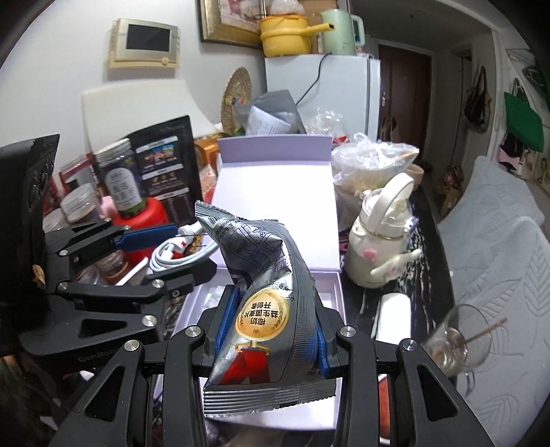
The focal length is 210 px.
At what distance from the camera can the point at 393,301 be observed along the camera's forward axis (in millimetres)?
278

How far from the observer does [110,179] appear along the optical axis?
0.23 metres

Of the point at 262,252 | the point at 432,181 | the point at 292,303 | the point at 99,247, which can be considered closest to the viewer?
the point at 292,303

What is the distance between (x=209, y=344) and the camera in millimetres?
70

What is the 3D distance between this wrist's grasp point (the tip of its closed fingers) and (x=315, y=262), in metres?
0.19

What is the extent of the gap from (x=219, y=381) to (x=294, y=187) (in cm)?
34.5

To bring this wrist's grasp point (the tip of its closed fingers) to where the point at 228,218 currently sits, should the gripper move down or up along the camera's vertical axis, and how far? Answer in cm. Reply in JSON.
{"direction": "up", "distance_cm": 4.5}

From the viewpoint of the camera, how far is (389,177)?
33.9cm

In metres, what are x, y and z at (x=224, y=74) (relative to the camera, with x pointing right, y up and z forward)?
(-0.180, 0.624, 0.640)

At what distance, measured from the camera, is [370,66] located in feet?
1.90

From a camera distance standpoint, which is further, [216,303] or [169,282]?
[216,303]

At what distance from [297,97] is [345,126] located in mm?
333

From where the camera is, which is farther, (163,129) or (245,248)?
(163,129)

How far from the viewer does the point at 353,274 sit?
32.8 cm

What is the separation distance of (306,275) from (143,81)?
619 mm

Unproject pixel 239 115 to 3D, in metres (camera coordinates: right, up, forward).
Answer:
(-0.092, 0.347, 0.540)

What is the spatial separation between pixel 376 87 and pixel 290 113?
0.51 meters

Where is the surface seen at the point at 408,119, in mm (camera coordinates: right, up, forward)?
(2274, 1898, 2561)

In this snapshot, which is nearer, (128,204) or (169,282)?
(169,282)

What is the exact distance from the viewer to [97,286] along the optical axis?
0.09 m

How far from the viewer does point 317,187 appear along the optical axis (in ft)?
1.20

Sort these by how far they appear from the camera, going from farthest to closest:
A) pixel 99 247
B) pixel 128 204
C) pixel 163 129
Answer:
pixel 163 129
pixel 128 204
pixel 99 247

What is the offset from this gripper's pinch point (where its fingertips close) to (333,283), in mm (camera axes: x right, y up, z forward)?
(96, -40, 186)

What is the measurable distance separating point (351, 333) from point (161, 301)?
0.10m

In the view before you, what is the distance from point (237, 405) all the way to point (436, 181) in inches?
132.76

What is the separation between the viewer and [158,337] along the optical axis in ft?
0.27

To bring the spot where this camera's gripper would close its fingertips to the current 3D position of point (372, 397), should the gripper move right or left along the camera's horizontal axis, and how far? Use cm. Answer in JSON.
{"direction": "right", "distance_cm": 2.8}
